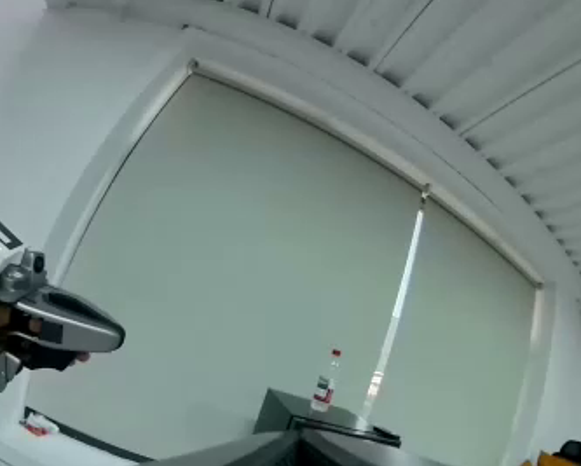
[request] hey which is further back, pixel <208, 229> or pixel <98, 334>
[reply] pixel <208, 229>
[request] For this image, determine the depth of pixel <344, 351>. (in millimeters) Just the number.
[reply] 1315
[request] Out of pixel <109, 377> and pixel <300, 189>, which is closer in?
[reply] pixel <109, 377>
[request] what depth is pixel <182, 390> at
(in millimeters) Just the number.
[reply] 1043
[request] How far into the scene is pixel <199, 342>, counting from the camera (millimeters)? Just the number.
[reply] 1136
[request] how far apart pixel <98, 334> and pixel <208, 229>
(in millimeters) Just the number.
[reply] 1159
